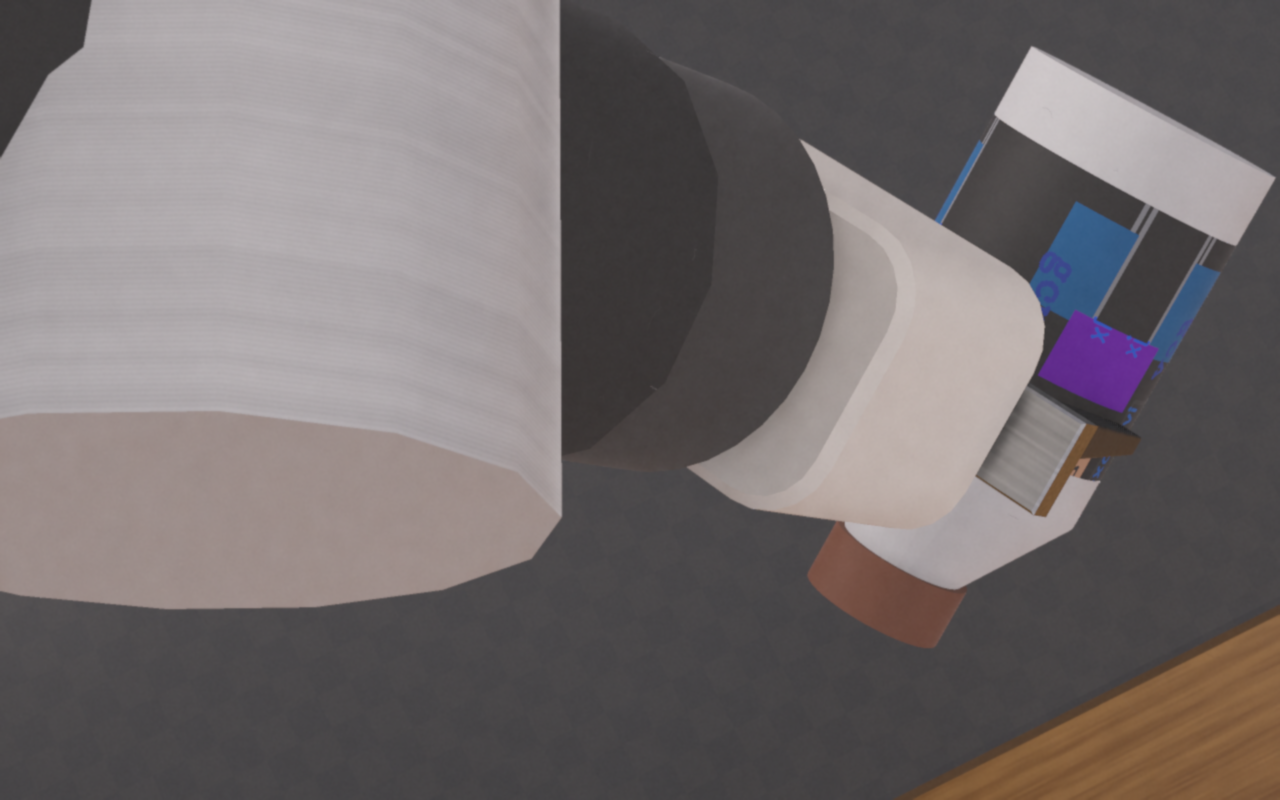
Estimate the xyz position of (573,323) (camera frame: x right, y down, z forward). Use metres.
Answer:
(-0.009, -0.010, 0.373)

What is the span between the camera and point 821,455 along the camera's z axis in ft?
1.411

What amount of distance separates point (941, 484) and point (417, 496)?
0.152 m

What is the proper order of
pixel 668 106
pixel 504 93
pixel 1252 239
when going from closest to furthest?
1. pixel 504 93
2. pixel 668 106
3. pixel 1252 239

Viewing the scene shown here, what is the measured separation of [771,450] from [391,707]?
40.3cm

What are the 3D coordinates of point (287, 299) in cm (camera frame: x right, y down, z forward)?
(-3.9, -1.1, 30.5)

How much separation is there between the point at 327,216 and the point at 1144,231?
0.815 feet

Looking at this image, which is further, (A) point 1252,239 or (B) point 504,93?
(A) point 1252,239

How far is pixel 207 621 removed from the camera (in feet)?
2.708

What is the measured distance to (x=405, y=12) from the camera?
1.059 feet

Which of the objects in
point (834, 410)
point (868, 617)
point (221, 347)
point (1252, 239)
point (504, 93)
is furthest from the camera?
point (1252, 239)

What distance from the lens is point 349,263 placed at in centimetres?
31.0

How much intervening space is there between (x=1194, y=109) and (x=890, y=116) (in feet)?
0.318

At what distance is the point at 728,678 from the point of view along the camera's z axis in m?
0.821

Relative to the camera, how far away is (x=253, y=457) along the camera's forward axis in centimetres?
31.5

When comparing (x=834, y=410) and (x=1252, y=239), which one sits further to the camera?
(x=1252, y=239)

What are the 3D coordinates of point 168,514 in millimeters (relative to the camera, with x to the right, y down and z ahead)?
(-58, 14, 337)

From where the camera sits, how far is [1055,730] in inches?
68.46

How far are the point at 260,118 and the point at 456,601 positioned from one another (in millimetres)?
526

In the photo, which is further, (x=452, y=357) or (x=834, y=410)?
(x=834, y=410)

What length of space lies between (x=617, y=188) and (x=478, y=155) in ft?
0.160

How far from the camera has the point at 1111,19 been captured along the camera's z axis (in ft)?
2.915

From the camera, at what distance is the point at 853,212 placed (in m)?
0.433
